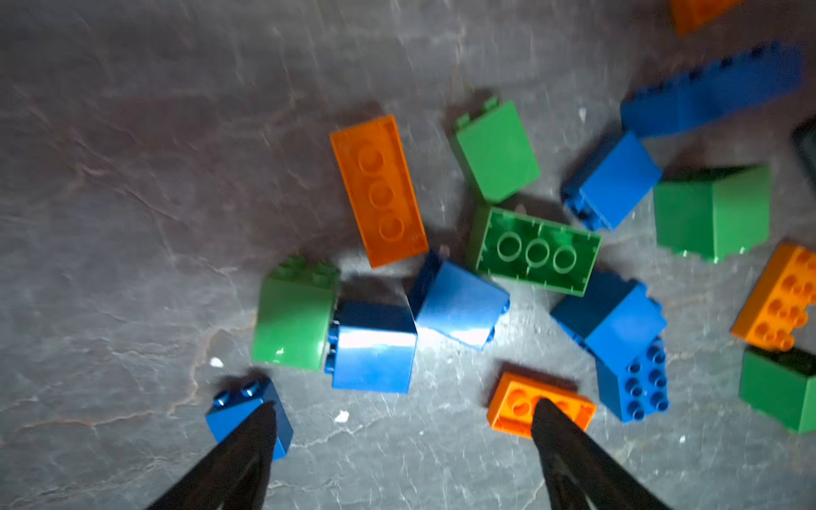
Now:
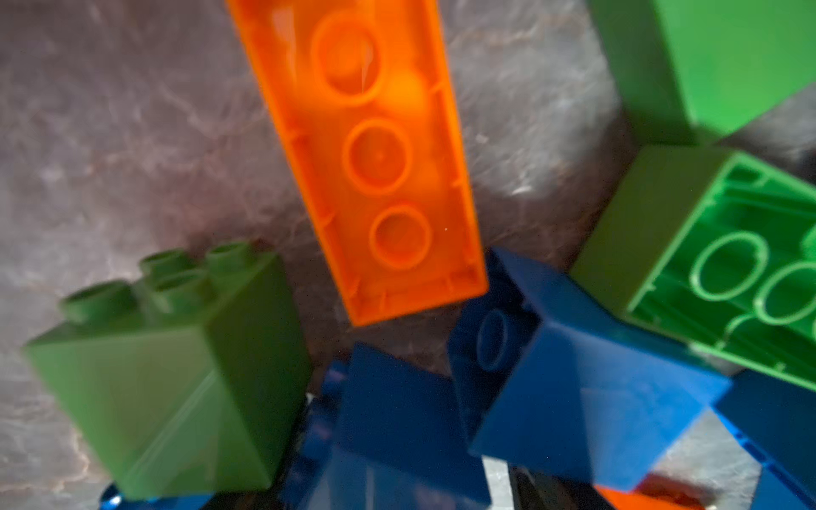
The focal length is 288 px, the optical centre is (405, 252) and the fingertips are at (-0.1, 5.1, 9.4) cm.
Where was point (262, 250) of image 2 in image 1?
[324, 241]
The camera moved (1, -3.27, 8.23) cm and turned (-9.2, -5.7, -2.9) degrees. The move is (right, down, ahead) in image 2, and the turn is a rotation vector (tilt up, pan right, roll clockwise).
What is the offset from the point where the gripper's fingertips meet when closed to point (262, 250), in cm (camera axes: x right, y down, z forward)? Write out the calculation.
Match in image 1: (324, 241)
Lens distortion: small
With the camera's turn undone = (324, 241) rotated by (9.2, 5.7, 2.9) degrees = (355, 191)
Disparity in x = 355 - 262 = 93 px
Pixels from centre = 355 - 405 = -50 px
Depth = (focal length · move right - pixels from centre · move ahead) / disparity = (288 · 1 - (-50) · 8.23) / 93 = (288 - (-411.5)) / 93 = 699.5 / 93 = 7.5 cm
Right of the camera = (x - centre x) · depth / focal length = (262 - 405) · 7.5 / 288 = -3.7 cm
Down from the camera = (y - centre y) · depth / focal length = (250 - 252) · 7.5 / 288 = -0.1 cm
From the fingertips = (right, down, depth) - fingertips = (-3.7, -0.1, 7.5) - (-0.1, 5.1, 9.4) = (-3.6, -5.2, -1.9) cm
Is that point where the fingertips would close? no
